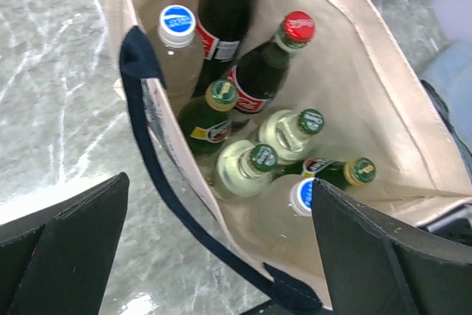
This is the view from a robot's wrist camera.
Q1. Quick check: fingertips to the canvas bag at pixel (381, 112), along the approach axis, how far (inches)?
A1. 5 in forward.

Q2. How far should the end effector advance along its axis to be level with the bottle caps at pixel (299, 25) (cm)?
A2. That'd be 16 cm.

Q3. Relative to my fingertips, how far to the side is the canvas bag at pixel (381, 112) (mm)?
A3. Just about 146 mm right.

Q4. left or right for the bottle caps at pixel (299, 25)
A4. For the bottle caps at pixel (299, 25), it's right.

